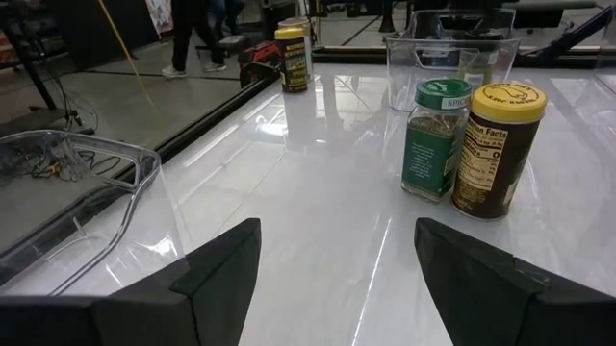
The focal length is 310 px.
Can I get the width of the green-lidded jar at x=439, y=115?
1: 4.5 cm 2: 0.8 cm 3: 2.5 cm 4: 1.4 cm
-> 1: 4.5 cm
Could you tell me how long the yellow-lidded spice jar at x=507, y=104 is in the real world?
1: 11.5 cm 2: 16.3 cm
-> 1: 11.5 cm
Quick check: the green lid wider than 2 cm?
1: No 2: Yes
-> 2: Yes
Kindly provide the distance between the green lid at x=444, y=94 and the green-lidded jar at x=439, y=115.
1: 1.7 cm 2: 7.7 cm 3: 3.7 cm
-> 1: 1.7 cm
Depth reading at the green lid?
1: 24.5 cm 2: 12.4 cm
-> 1: 24.5 cm
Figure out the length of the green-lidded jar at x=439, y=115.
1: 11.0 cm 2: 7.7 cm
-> 1: 11.0 cm
